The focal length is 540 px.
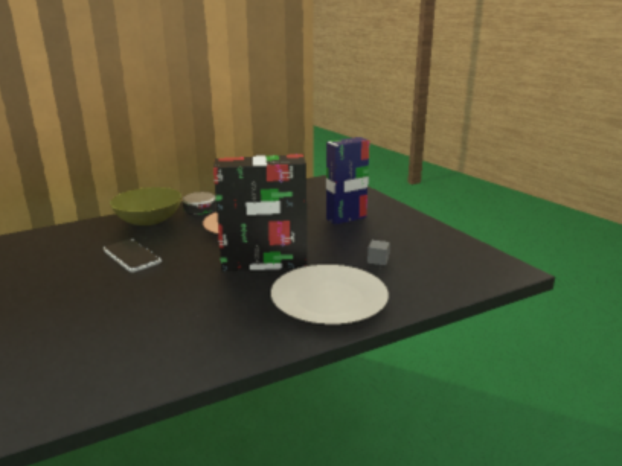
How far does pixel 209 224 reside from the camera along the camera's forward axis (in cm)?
127.8

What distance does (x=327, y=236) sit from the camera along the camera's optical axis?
1243 mm

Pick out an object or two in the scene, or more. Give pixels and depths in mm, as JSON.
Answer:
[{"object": "box", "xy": [261, 212], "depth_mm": 1046}, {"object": "plate", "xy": [330, 294], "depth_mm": 998}, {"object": "bowl", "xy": [147, 201], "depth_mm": 1394}]

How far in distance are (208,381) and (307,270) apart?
0.35 meters

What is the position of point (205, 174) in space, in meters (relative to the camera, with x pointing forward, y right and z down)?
(1.665, -0.329, -0.182)

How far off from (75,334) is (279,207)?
16.96 inches

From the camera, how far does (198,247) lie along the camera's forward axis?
3.913ft

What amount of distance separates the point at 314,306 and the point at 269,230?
19.2cm

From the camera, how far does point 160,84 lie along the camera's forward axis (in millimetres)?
1503

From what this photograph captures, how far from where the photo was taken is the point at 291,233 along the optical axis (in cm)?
107.2

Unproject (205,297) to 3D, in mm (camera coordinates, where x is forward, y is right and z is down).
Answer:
(994, -197, 120)

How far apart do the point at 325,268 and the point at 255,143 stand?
76.1 centimetres

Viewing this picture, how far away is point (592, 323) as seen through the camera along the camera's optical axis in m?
2.30

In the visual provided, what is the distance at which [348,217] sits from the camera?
1.32m

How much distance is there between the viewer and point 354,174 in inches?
50.43
